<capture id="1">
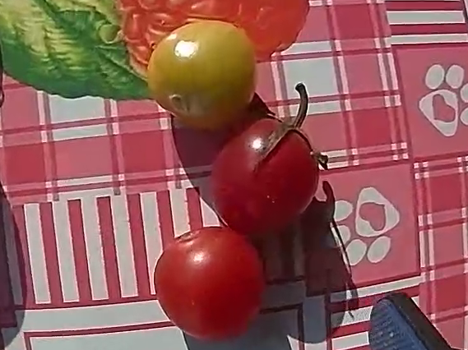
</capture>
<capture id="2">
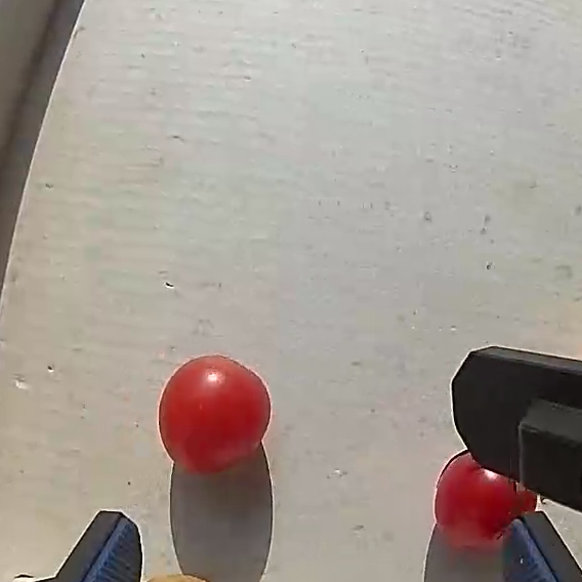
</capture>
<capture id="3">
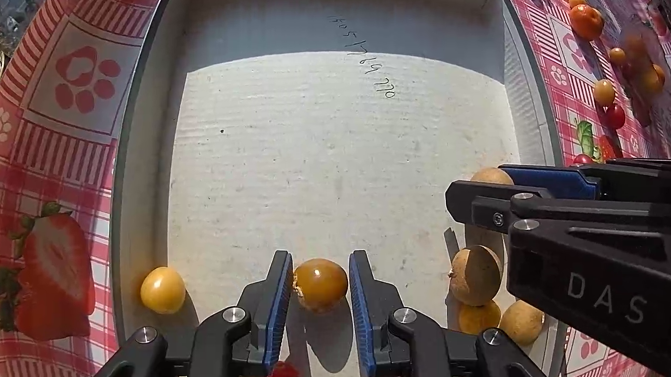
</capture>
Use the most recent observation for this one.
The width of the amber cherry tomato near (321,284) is two centimetres.
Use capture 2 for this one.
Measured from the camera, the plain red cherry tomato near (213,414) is twelve centimetres away.
